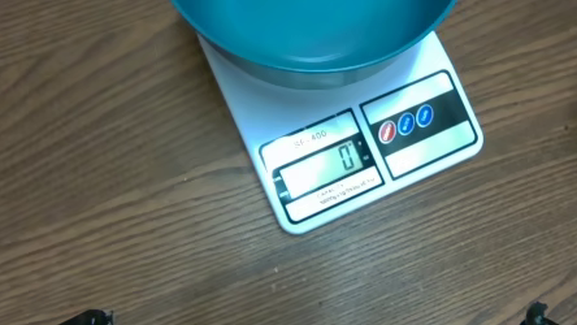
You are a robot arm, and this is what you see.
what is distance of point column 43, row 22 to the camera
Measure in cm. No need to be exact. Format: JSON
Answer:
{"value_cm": 32}
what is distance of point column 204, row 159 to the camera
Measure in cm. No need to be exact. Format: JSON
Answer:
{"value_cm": 30}
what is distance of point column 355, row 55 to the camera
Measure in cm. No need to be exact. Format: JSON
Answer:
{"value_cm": 27}
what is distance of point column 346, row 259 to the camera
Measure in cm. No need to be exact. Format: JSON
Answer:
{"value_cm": 28}
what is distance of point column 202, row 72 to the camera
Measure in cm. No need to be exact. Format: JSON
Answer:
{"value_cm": 31}
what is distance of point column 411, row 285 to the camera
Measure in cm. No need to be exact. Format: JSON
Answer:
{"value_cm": 27}
